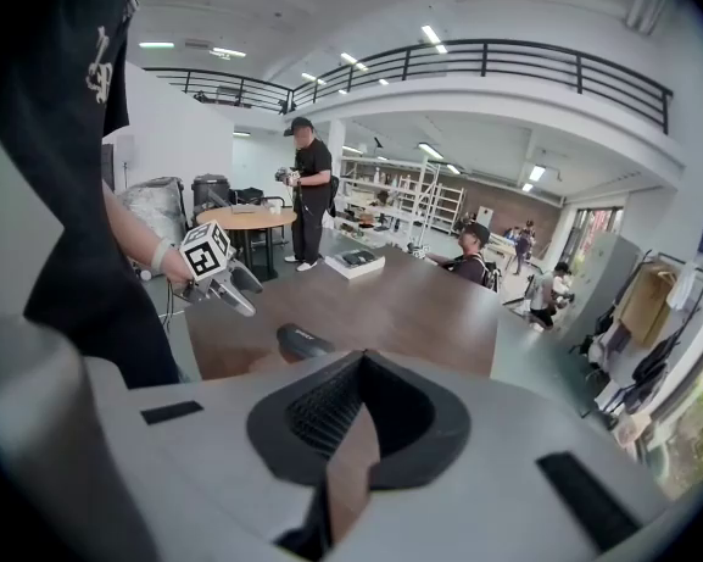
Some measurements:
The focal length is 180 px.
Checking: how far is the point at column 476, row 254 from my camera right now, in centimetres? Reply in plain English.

From where the picture was taken, the point at column 476, row 254 is about 132.8 centimetres away.

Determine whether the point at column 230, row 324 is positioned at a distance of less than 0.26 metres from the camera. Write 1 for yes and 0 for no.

0

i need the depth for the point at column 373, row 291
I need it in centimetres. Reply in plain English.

Along the camera's viewing axis, the point at column 373, row 291 is 76.1 centimetres out.

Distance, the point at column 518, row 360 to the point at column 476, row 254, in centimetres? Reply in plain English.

The direct distance between the point at column 518, row 360 and the point at column 476, row 254 works out to 138.7 centimetres.

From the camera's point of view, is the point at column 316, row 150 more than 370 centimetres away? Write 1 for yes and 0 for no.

0

